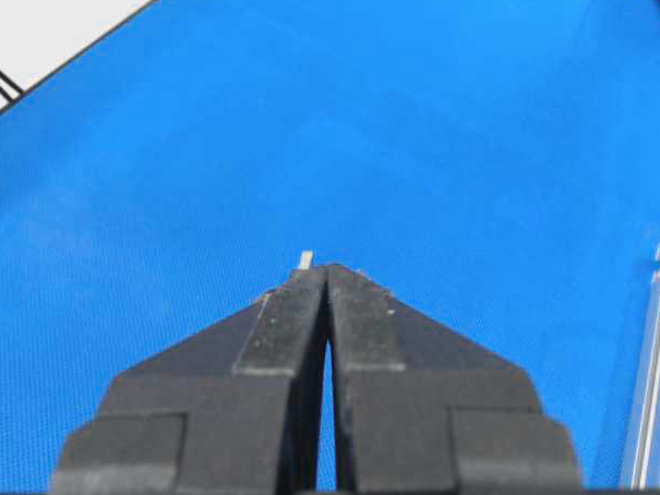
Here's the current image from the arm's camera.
**Question:** Distance of the surface at [39, 269] from the lens? Tell me briefly.
**Answer:** Depth: 0.254 meters.

**Question:** Distance of the surface at [208, 389] from the lens? Tell me briefly.
**Answer:** Depth: 0.088 meters.

**Question:** Distance of the surface at [482, 373] from the lens? Tell me briefly.
**Answer:** Depth: 0.091 meters.

**Question:** Distance of the surface at [481, 489] from the lens? Tell me briefly.
**Answer:** Depth: 0.076 meters.

**Question:** Distance of the surface at [466, 442] from the lens? Tell me briefly.
**Answer:** Depth: 0.078 meters.

